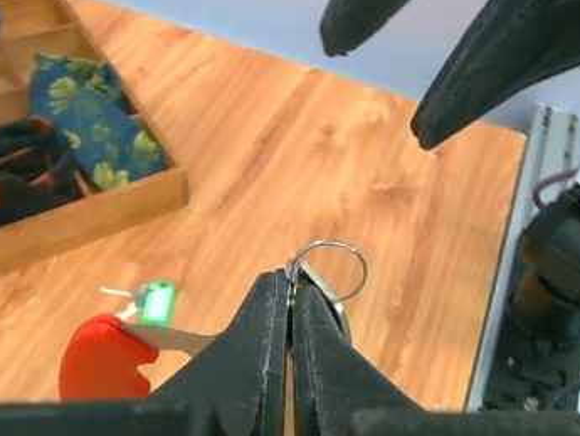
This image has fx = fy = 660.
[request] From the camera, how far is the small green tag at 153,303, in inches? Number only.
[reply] 21.2
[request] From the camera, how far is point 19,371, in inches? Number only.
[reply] 19.4
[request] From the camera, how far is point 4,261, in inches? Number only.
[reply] 21.1
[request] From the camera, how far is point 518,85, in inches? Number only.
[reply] 5.7
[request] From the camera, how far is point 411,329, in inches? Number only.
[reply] 21.7
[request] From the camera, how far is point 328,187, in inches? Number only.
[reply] 25.7
